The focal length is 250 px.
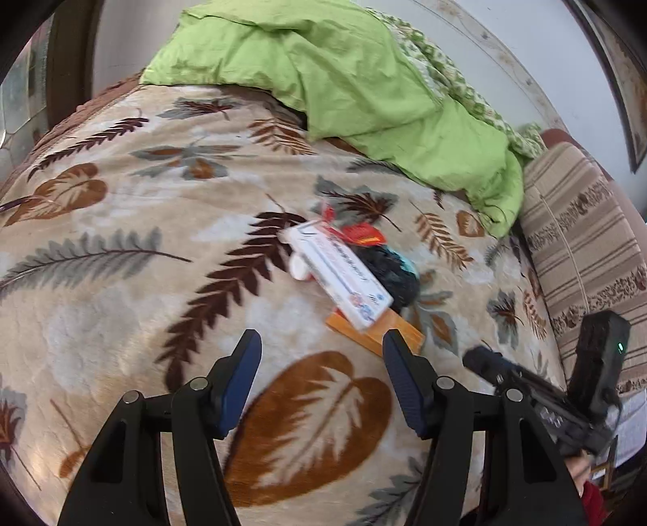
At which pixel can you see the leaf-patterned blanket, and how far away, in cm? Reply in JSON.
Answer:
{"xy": [121, 251], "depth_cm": 17.6}

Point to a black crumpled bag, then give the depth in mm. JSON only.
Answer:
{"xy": [394, 274], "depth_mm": 238}

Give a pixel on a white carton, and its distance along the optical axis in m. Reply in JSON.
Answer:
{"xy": [339, 270], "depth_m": 0.223}

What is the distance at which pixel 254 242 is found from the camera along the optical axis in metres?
0.25

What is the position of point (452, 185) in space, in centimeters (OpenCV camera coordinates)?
(33.4, -21.6, 55.0)

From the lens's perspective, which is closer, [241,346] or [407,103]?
[241,346]

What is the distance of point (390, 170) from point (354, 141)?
3.95 inches

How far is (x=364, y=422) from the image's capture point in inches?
7.28

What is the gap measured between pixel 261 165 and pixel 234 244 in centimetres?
15.0

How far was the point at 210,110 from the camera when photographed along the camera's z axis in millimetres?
352

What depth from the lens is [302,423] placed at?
0.545ft

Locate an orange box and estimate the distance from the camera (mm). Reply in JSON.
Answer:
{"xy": [376, 329], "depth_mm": 224}

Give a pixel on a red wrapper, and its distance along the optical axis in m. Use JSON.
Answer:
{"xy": [361, 234], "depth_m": 0.252}

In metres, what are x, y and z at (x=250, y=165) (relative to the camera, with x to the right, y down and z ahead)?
(-0.100, -0.145, 0.314)

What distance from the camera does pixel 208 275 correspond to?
0.679 ft

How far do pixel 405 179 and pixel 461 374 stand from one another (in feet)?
1.36

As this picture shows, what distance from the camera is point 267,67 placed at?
329 mm

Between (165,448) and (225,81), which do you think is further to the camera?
(225,81)

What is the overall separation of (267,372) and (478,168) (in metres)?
0.66

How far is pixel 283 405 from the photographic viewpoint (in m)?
0.17

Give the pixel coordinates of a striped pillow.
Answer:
(586, 242)

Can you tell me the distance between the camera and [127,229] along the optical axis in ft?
0.62

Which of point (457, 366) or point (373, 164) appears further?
point (373, 164)
